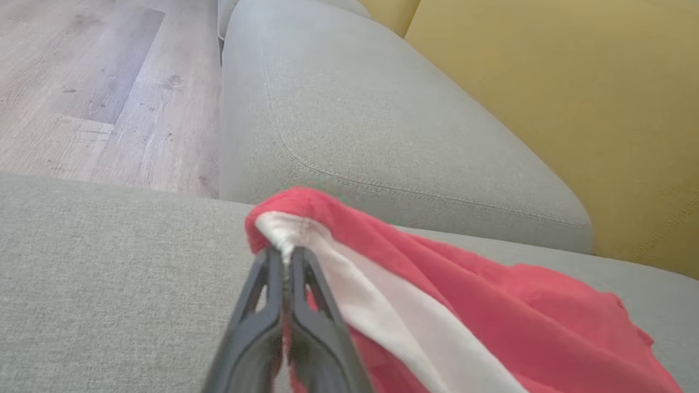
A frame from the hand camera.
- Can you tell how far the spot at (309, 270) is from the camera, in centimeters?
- In this image, the depth of the spot at (309, 270) is roughly 9 centimeters.
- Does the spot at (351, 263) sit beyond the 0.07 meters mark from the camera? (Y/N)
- Y
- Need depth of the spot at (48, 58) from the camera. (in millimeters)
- Measured from the camera, the spot at (48, 58) is 1159 millimeters away.
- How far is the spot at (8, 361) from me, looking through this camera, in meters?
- The z-distance from the camera to the spot at (8, 361) is 0.15 meters.
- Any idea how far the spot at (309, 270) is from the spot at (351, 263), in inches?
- The Euclidean distance from the spot at (309, 270) to the spot at (351, 263) measures 1 inch.
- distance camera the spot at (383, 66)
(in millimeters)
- The distance between the lens and the spot at (383, 66) is 874 millimeters.
